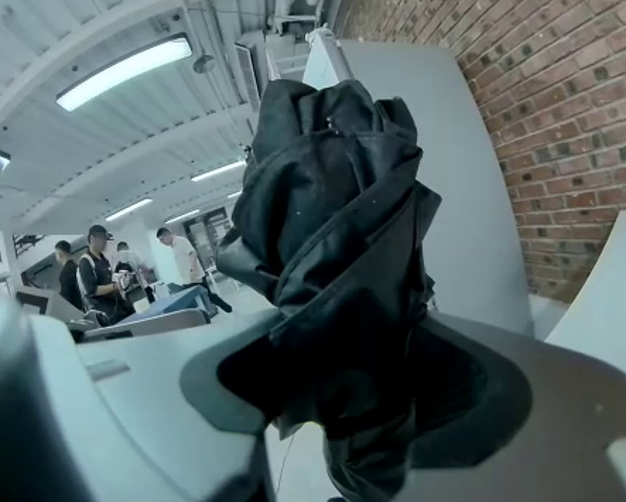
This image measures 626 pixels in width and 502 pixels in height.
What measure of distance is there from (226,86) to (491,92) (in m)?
2.96

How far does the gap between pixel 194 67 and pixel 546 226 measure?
249.4 cm

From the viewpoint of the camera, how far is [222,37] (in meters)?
1.41

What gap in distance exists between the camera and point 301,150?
0.08 meters

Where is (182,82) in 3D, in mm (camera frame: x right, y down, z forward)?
(-1679, -1888, 1951)

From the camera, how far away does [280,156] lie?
83mm

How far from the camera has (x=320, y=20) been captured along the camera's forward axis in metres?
1.13

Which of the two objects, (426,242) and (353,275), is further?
(426,242)

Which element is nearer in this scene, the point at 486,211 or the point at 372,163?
the point at 372,163

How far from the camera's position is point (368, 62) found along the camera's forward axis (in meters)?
0.44

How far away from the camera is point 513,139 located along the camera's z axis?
19.41 inches

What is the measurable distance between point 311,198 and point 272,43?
2.21m

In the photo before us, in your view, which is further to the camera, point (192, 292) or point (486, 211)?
point (192, 292)

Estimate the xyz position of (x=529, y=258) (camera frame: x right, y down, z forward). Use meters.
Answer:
(0.908, 0.078, 0.637)

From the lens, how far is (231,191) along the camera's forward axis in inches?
180.64

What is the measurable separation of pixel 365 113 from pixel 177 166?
497.9 cm

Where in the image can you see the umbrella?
(335, 222)

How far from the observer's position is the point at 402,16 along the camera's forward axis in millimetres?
617
